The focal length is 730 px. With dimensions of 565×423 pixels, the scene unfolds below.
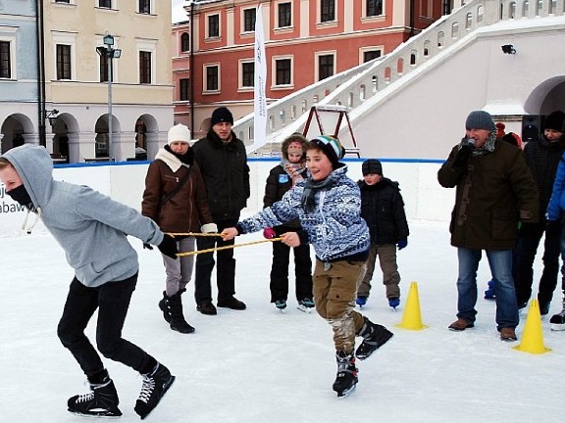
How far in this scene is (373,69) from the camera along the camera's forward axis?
18762 mm

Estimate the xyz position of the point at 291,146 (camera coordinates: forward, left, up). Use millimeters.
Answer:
(5697, -71, 509)

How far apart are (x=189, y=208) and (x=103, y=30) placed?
1128 inches

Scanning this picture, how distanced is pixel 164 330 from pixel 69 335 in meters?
2.17

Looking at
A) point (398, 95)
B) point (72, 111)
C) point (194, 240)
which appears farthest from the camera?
point (72, 111)

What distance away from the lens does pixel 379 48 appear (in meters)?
34.3

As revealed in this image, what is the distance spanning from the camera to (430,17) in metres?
34.8

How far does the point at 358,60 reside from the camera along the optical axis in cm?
3495

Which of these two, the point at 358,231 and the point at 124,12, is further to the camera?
the point at 124,12

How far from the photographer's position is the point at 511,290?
18.7ft

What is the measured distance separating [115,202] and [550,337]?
3838mm

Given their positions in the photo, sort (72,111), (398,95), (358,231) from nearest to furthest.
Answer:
1. (358,231)
2. (398,95)
3. (72,111)

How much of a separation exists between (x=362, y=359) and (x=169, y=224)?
1.94 meters

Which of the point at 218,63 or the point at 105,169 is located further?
the point at 218,63

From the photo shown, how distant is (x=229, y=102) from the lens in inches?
1565

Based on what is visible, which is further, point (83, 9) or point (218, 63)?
point (218, 63)

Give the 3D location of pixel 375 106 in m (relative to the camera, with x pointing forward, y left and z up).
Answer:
(18.21, -2.29, 2.61)

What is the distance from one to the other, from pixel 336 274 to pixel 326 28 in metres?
33.0

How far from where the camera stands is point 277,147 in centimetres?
1808

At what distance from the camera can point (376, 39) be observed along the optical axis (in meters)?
34.3

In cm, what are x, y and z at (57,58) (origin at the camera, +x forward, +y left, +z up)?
(3093, 974, 665)

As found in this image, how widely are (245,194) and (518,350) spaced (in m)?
2.68

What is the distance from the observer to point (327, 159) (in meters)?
4.28
